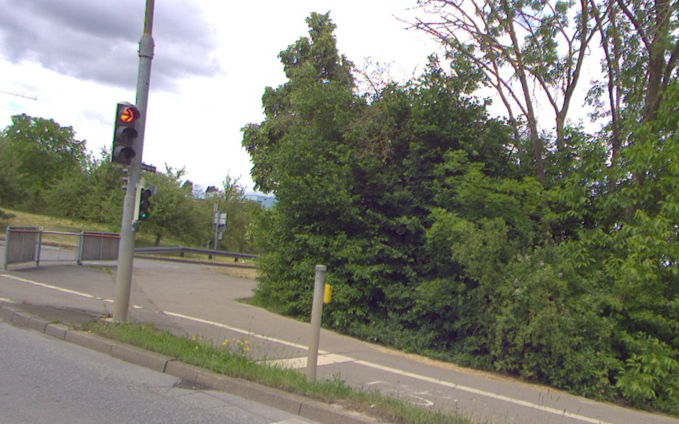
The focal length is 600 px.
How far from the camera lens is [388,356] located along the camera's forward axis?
1004cm

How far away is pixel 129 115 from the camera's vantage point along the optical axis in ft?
29.5

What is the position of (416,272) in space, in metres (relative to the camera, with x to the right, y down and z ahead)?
(1.66, 1.24, 12.55)

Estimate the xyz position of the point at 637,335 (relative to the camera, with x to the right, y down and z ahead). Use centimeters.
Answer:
(484, 191, 902)

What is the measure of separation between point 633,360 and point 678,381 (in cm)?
72

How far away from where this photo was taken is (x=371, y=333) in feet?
38.2

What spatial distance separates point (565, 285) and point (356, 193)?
17.5ft

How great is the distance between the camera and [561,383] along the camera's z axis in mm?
8945

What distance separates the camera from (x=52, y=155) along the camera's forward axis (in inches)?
2439

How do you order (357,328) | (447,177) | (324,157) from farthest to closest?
1. (324,157)
2. (447,177)
3. (357,328)

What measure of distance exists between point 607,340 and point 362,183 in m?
6.66

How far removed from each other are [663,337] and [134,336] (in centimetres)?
789

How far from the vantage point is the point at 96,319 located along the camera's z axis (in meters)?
9.15

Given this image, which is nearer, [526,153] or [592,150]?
[592,150]

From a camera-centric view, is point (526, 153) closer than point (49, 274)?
Yes

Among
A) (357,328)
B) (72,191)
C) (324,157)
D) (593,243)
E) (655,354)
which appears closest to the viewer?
(655,354)

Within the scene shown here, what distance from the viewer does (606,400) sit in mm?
8591

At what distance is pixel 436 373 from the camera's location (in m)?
8.98

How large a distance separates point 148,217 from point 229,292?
337 inches

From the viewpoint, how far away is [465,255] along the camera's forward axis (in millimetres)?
9170

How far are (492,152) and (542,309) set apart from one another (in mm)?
6751

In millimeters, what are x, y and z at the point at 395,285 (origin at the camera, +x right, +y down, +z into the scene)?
(1120, 1398, 11639)

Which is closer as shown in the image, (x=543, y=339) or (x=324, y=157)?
(x=543, y=339)
